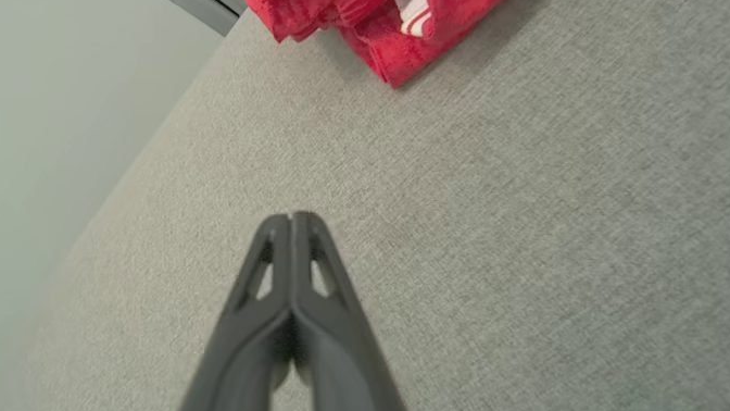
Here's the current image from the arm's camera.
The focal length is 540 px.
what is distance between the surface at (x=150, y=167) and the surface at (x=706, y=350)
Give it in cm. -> 40.4 cm
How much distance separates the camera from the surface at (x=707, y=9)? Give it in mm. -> 177 mm
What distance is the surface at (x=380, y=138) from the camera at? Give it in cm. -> 24.7 cm
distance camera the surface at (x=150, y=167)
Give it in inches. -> 17.4 in
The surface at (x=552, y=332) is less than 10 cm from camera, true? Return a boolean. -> false
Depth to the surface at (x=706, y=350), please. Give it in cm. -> 14.7 cm
